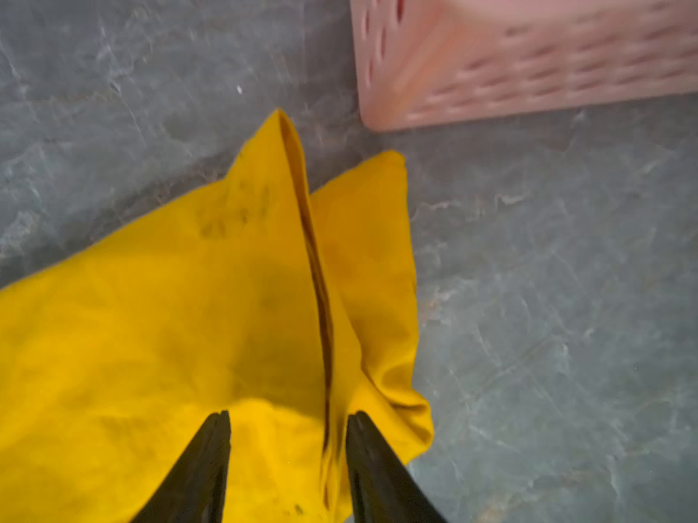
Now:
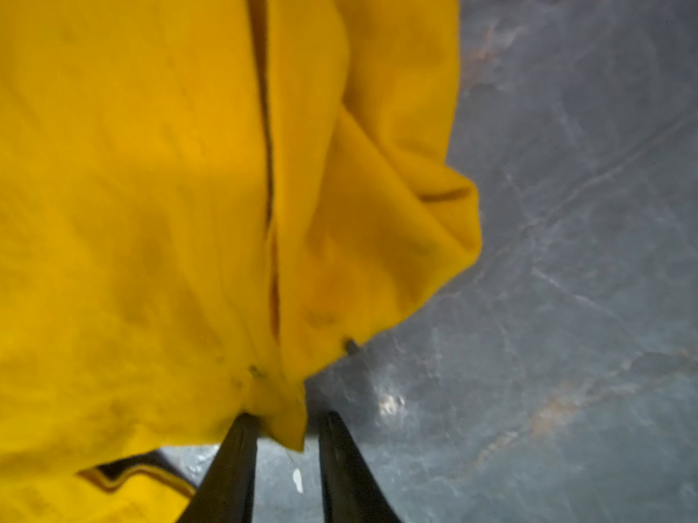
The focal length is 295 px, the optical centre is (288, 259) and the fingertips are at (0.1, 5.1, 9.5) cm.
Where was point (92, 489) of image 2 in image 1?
out of view
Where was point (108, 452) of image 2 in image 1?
out of view
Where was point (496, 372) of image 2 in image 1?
[451, 490]
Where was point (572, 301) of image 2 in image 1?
[494, 444]
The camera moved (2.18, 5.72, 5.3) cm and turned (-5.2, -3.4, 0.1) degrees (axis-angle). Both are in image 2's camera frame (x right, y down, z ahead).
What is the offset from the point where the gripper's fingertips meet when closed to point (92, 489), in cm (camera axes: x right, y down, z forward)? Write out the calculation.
Match in image 1: out of view, so can't triangulate
Depth ≈ 9.7 cm
Right of the camera ≈ -6.5 cm
Down from the camera ≈ 7.1 cm
Offset = (right, down, depth) - fingertips = (-6.5, 7.1, 9.7) - (0.1, 5.1, 9.5) = (-6.6, 2.0, 0.2) cm
Is that point where the fingertips would close? no
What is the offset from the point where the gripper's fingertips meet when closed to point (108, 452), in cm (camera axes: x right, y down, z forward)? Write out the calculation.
Match in image 1: out of view, so can't triangulate
Depth ≈ 9.2 cm
Right of the camera ≈ -5.6 cm
Down from the camera ≈ 5.6 cm
Offset = (right, down, depth) - fingertips = (-5.6, 5.6, 9.2) - (0.1, 5.1, 9.5) = (-5.7, 0.5, -0.3) cm
Is that point where the fingertips would close? no
